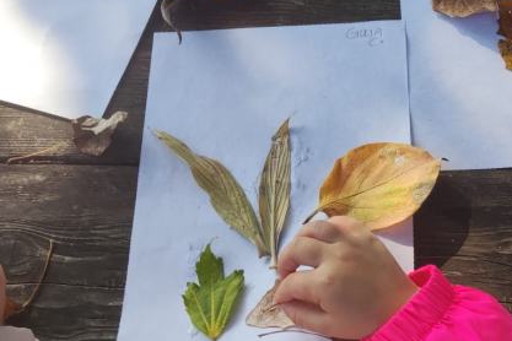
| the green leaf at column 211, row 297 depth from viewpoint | 67cm |
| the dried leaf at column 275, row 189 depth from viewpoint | 70cm |
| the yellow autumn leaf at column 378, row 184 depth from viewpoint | 68cm |
